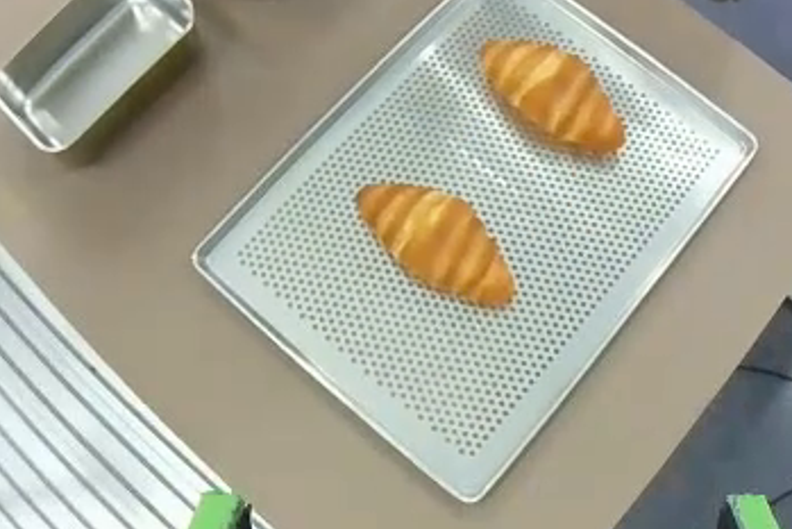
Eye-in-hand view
[request] If an opening were sized for the croissant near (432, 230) but the perforated metal tray near (457, 382) needed to pass through, would it be too narrow or too wide?
[reply] too narrow
[request] Shooting from very close at one fixed distance, which of the croissant or the perforated metal tray near (457, 382) would need more photos stitched together to cover all of it?
[reply] the perforated metal tray
